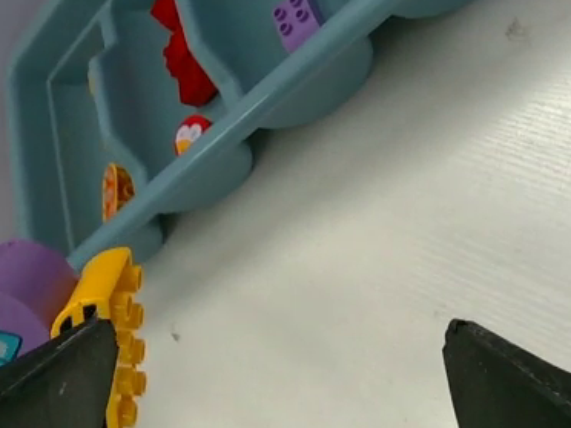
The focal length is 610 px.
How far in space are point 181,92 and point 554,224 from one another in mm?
336

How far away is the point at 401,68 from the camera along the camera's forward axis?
42.2 cm

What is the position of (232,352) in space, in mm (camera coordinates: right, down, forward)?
(-42, 110, 476)

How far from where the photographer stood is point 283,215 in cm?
46.8

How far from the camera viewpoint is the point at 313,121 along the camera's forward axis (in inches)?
18.36

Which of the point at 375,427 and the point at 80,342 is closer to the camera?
the point at 80,342

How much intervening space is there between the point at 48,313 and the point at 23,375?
8.7 centimetres

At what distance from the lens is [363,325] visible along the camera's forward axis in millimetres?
401

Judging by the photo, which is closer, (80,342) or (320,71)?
(80,342)

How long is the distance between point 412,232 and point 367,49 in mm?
121

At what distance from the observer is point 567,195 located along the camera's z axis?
33.2 cm

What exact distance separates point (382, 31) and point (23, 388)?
1.285ft

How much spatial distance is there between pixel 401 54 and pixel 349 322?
0.617ft

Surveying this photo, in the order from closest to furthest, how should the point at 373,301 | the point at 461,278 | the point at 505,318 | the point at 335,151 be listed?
the point at 505,318, the point at 461,278, the point at 373,301, the point at 335,151

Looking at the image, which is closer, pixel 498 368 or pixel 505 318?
pixel 498 368

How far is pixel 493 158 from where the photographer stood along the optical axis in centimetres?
36.5

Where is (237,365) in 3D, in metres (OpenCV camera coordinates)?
(-0.038, 0.120, 0.470)

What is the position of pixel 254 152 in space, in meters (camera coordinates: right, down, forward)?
(-0.026, -0.050, 0.502)

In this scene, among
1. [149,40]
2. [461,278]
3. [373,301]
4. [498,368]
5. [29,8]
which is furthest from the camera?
[29,8]

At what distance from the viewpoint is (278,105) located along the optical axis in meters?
0.374

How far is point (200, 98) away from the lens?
1.758 ft

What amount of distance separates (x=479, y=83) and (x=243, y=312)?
241 mm

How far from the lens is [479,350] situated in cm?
12.0
